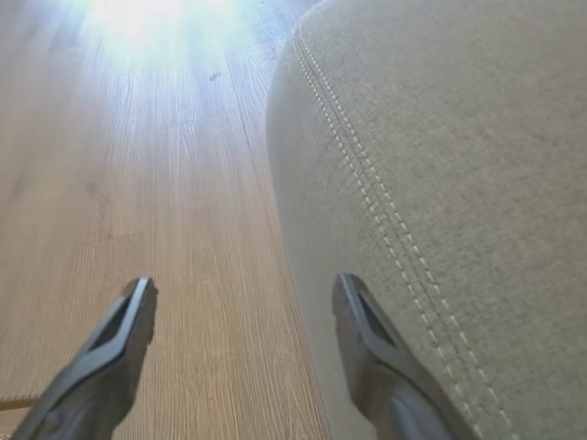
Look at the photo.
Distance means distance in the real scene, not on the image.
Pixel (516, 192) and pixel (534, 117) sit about 4.0cm from each other.
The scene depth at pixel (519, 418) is 13.0cm.
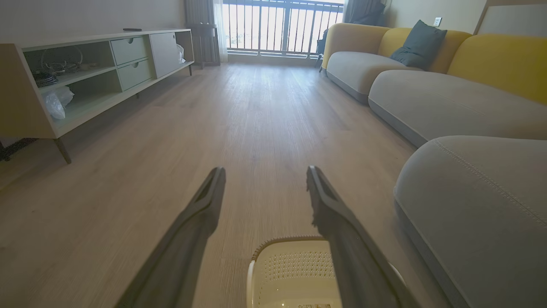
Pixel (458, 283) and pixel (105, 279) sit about 85.7cm from each other.
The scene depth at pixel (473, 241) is 41.4cm.
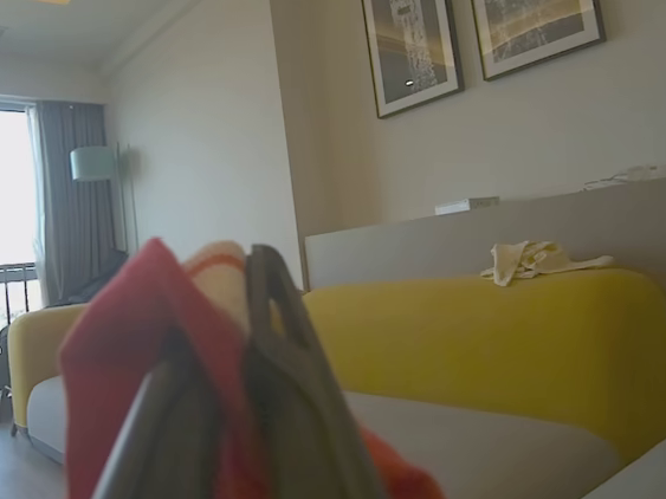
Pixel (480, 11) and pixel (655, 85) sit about 63.1cm from each other.
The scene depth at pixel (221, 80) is 272.4cm.
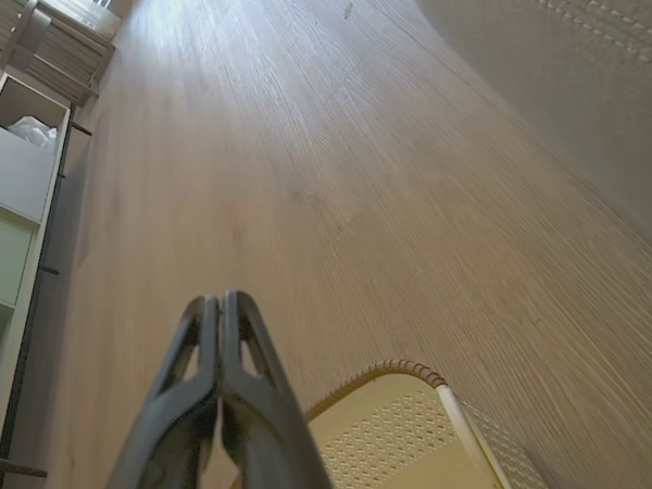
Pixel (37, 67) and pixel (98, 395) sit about 243.1cm from each other.
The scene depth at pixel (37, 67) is 289.6cm.
